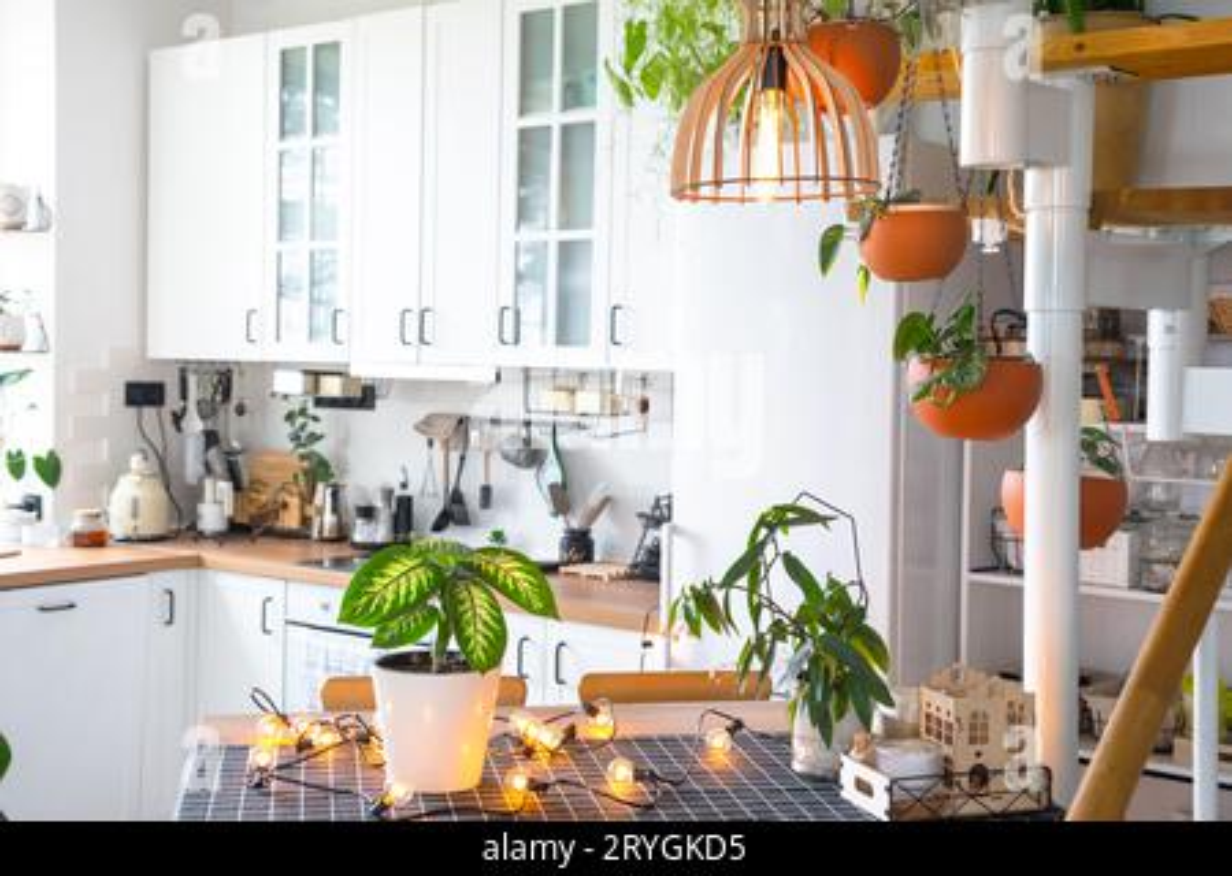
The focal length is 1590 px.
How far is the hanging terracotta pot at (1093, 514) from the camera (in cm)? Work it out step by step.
Edge pixels: (1000, 506), (1126, 512)
True span ≈ 16.1 cm
Apparent span = √((1126 − 1000)² + (512 − 506)²) = 126 px
Depth = focal length × true span ÷ apparent span = 1590 × 16.1 ÷ 126 = 203.2 cm
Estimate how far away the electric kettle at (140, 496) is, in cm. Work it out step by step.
Edge pixels: (140, 451), (140, 540)
True span ≈ 27.4 cm
Apparent span = 540 − 451 = 89 px
Depth = focal length × true span ÷ apparent span = 1590 × 27.4 ÷ 89 = 489.5 cm
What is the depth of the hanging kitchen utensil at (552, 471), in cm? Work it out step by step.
Edge pixels: (550, 425), (564, 518)
True span ≈ 27.1 cm
Apparent span = √((564 − 550)² + (518 − 425)²) = 94 px
Depth = focal length × true span ÷ apparent span = 1590 × 27.1 ÷ 94 = 458.4 cm
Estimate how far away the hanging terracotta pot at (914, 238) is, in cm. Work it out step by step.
Edge pixels: (860, 243), (968, 242)
True span ≈ 15.3 cm
Apparent span = √((968 − 860)² + (243 − 242)²) = 108 px
Depth = focal length × true span ÷ apparent span = 1590 × 15.3 ÷ 108 = 225.2 cm
